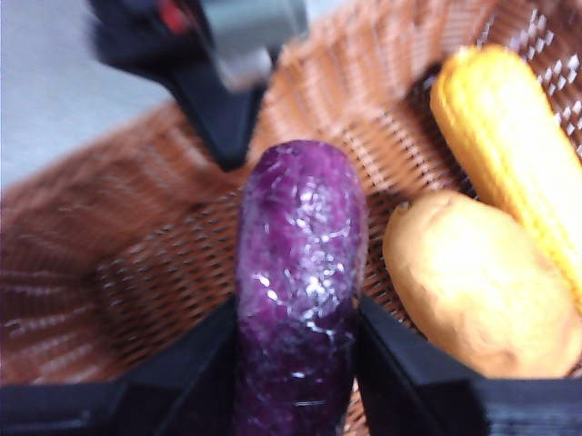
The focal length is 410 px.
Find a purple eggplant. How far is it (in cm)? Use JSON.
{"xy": [304, 211], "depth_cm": 10.1}
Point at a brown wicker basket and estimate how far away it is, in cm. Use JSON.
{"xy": [120, 235], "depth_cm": 22.3}
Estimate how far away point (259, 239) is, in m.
0.103
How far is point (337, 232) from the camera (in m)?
0.104
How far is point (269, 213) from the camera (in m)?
0.102
